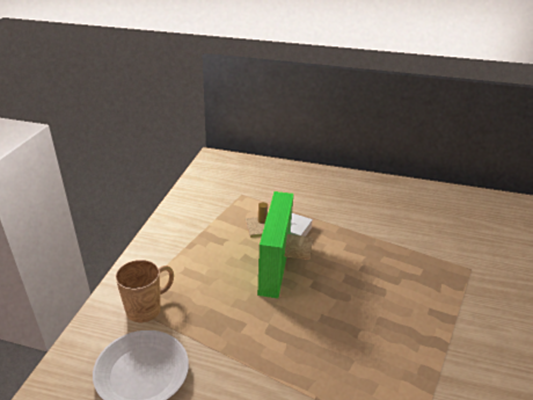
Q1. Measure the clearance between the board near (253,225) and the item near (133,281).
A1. approximately 23.4 centimetres

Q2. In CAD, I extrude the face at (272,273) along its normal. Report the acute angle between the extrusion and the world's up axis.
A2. approximately 90°

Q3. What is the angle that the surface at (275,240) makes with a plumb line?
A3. approximately 89°

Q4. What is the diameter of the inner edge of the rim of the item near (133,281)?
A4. approximately 7.5 centimetres

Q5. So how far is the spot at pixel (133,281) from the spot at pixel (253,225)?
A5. approximately 32.5 centimetres

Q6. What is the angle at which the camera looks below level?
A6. approximately 34°

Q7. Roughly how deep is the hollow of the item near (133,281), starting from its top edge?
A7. approximately 8.6 centimetres

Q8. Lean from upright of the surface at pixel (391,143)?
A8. approximately 0°

